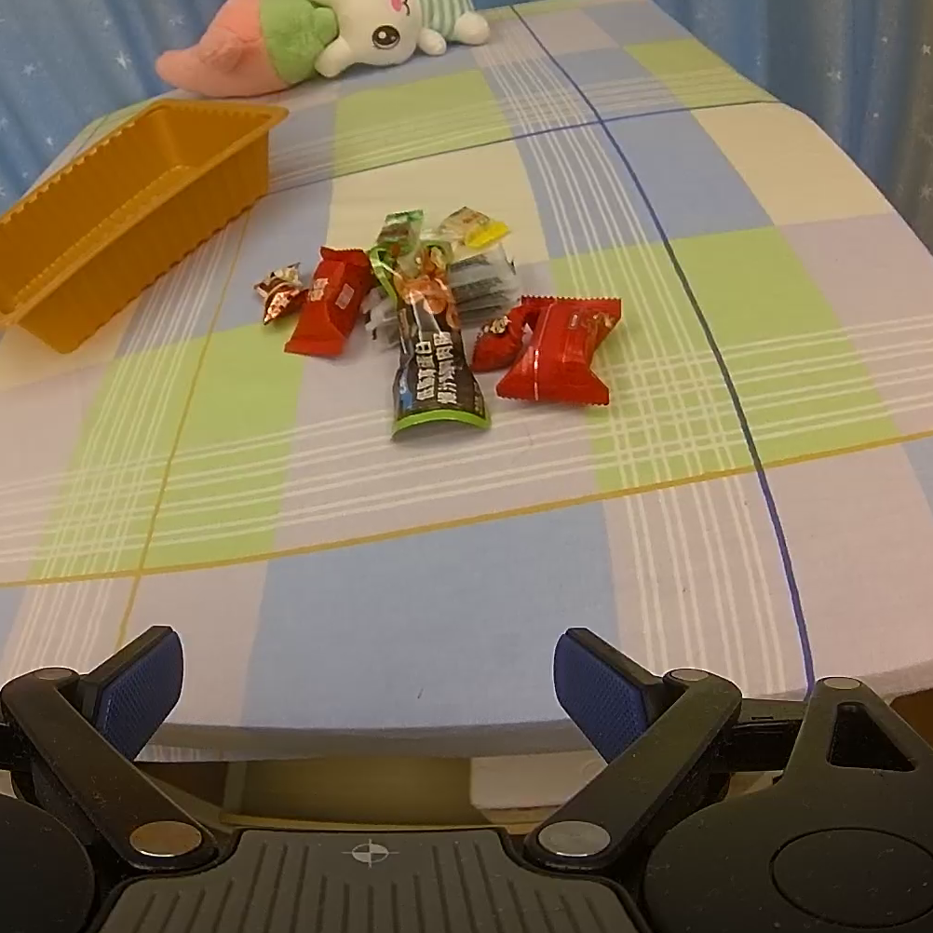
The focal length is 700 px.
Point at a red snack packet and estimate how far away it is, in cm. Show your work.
Pixel: (342, 278)
Endpoints: (314, 355), (354, 249)
Size in pixels = sqrt((354 - 314)^2 + (355 - 249)^2) = 113 px
Physical size: about 6.5 cm
Distance = focal length * physical size / size in pixels = 700 * 6.5 / 113 = 40.3 cm
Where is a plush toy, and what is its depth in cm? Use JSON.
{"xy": [394, 13], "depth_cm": 60.9}
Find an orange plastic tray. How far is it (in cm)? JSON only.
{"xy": [68, 282], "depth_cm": 42.9}
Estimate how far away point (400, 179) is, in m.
0.492
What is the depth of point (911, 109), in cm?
82.5
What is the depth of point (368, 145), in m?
0.543
